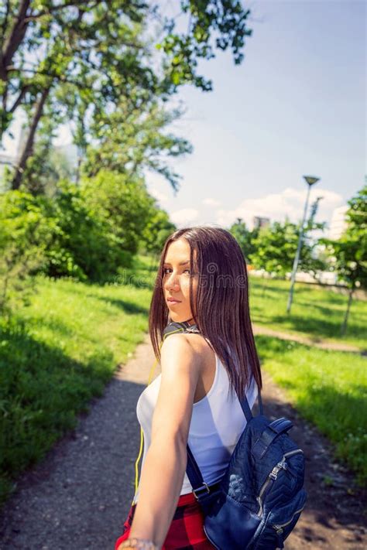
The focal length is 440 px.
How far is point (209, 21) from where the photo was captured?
7152 mm

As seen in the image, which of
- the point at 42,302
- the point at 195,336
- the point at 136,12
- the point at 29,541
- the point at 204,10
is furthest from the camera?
the point at 136,12

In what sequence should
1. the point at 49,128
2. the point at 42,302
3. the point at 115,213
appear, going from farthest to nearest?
the point at 49,128, the point at 115,213, the point at 42,302

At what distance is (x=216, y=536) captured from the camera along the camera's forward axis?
4.38 ft

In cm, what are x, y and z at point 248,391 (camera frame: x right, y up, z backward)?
(24, -42, -158)

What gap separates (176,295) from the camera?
1.53m

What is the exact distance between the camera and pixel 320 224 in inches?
790

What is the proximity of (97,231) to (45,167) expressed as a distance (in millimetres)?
25410

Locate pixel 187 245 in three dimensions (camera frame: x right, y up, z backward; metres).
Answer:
(0.02, 0.10, -1.53)

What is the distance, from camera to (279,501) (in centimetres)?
131

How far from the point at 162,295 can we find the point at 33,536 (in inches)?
106

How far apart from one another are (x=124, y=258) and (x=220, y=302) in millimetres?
20189

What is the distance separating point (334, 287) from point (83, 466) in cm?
3333

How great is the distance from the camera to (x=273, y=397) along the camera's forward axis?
7473 millimetres

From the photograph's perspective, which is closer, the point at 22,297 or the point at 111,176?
the point at 22,297

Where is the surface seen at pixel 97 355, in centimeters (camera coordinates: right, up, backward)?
(-148, -139, -752)

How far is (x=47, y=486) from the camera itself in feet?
13.0

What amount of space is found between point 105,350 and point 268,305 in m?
14.4

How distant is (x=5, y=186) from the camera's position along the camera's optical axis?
1739 cm

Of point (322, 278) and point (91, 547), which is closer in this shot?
point (91, 547)

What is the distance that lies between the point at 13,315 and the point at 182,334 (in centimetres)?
701

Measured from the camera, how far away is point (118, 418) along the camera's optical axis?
223 inches

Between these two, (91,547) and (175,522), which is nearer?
(175,522)
